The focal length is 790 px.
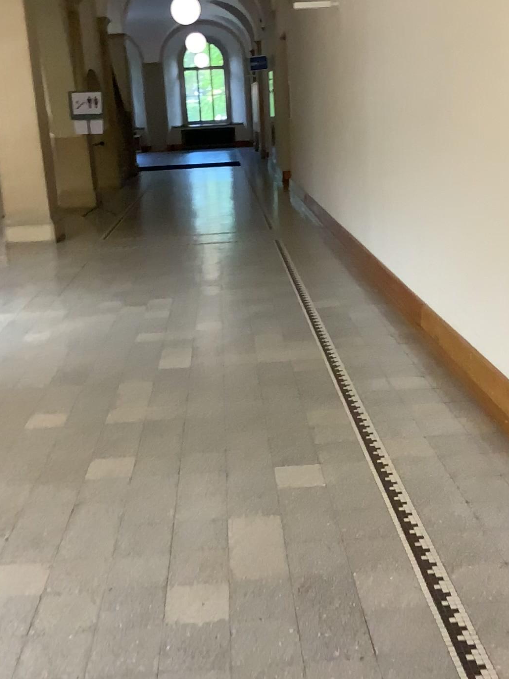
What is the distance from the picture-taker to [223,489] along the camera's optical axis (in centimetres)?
318

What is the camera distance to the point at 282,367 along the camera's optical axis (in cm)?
456

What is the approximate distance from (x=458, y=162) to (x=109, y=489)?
2.44 metres

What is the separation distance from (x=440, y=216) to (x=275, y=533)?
2.42 m

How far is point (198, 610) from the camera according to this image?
2412 millimetres

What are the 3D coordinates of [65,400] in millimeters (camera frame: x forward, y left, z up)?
(4201, 1004, -325)

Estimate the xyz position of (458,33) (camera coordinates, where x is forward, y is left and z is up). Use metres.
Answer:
(3.99, -1.05, 1.58)

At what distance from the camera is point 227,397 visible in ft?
13.7

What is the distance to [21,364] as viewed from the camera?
4796 millimetres

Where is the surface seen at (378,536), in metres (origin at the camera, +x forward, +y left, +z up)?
(2.77, -0.43, -0.69)

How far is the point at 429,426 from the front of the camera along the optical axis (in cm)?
367

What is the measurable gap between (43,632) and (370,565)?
40.9 inches

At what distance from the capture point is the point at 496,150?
3572mm

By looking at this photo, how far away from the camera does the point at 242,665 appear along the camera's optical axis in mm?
2179

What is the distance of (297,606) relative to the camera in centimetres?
241
